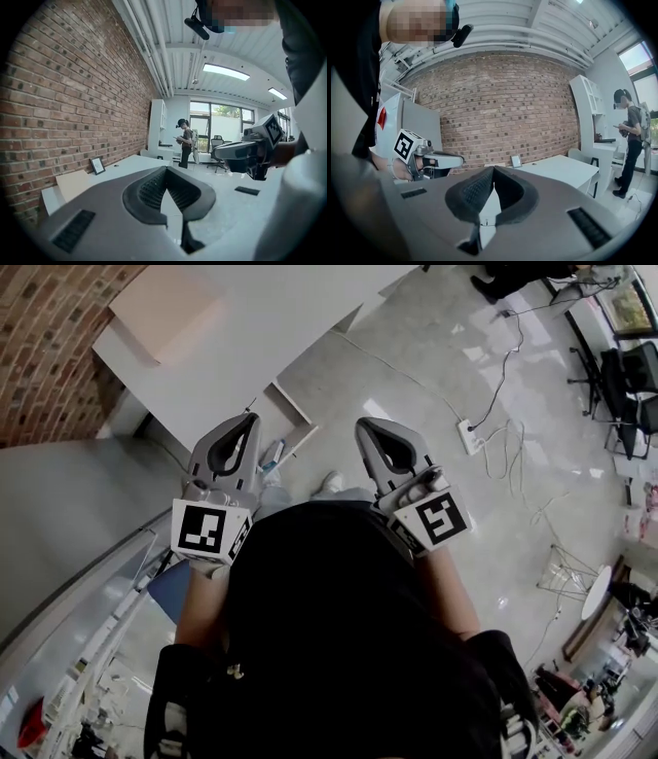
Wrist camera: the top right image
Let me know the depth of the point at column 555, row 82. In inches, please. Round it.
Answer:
38in
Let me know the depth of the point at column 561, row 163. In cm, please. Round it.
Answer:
68cm
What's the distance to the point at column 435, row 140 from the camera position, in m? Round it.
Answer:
0.71m
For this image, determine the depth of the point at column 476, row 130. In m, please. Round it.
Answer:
0.90m
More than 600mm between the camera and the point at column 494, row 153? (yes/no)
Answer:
yes
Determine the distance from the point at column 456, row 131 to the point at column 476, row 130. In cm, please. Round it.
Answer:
25cm
